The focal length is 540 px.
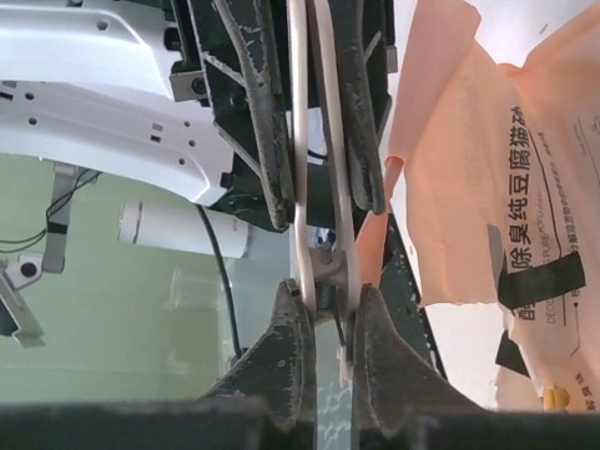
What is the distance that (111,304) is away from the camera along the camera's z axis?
1.468m

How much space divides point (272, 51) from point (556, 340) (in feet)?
0.679

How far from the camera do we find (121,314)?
1486 millimetres

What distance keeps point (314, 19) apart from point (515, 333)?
188 mm

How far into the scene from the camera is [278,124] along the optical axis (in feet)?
0.413

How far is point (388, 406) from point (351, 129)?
2.83 inches

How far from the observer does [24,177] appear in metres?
0.875

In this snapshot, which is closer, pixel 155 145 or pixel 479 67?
pixel 479 67

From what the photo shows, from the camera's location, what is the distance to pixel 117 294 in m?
1.454

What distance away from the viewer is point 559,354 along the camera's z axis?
0.252 metres

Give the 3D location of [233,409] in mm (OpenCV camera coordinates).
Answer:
(-4, 12, 35)

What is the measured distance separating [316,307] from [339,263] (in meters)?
0.014

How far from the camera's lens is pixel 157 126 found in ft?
1.481

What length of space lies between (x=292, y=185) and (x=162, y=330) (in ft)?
4.834

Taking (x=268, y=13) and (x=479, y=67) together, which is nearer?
(x=268, y=13)

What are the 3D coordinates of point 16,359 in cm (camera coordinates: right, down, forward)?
(-77.6, 37.2, 153.5)

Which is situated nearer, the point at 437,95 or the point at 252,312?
the point at 437,95

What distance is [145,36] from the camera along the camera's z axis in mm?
290

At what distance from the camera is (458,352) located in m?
0.367

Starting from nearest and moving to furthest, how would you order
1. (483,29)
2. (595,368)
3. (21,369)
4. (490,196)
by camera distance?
(595,368) < (490,196) < (483,29) < (21,369)

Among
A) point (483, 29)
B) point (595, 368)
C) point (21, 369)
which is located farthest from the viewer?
point (21, 369)

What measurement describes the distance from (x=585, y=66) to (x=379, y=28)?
0.163 meters

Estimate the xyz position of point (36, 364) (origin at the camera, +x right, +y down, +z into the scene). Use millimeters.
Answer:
(-729, 390, 1548)
